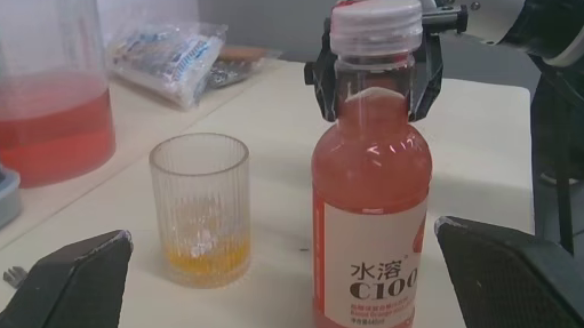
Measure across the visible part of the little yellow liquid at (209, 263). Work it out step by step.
Physical size ≈ 5.7 cm
Edges: (173, 269), (249, 257)
Apparent size = √((249 - 173)² + (269 - 257)²) = 77 px
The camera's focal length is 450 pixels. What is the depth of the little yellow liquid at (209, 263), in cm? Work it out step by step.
Depth = focal length × physical size / apparent size = 450 × 5.7 / 77 = 33.3 cm
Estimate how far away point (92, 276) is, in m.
0.077
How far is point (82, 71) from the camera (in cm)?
44.5
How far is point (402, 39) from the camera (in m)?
0.192
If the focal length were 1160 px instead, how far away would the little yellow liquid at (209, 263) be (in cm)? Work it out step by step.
Depth = focal length × physical size / apparent size = 1160 × 5.7 / 77 = 85.9 cm
